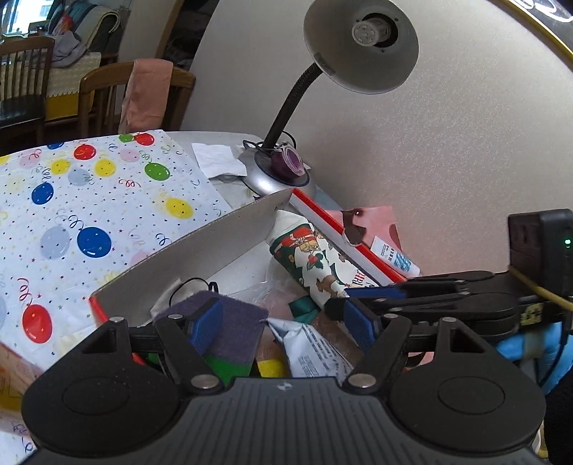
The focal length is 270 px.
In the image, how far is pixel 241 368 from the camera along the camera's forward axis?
0.472 ft

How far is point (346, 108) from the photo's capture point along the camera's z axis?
58.0 cm

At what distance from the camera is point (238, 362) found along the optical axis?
0.15m

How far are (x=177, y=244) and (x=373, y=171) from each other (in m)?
0.51

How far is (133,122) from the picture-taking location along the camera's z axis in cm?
78.1

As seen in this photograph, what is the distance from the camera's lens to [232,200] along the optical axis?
1.489 ft

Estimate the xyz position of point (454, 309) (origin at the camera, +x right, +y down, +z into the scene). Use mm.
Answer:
(98, 41, 128)

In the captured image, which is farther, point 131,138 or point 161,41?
point 161,41

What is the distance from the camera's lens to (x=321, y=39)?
27.0cm

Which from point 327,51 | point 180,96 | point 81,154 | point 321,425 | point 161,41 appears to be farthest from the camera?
point 161,41

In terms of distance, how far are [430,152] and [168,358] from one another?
0.60m

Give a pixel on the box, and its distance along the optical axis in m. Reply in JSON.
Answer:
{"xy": [201, 247], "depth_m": 0.251}

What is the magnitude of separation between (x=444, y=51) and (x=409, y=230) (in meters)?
0.43

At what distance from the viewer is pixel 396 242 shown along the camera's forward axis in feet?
1.87

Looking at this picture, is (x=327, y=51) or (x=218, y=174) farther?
(x=218, y=174)

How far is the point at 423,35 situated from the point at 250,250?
22.85 inches

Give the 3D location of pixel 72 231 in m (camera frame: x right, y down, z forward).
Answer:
(-0.272, -0.009, 0.266)

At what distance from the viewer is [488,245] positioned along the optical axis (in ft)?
1.54
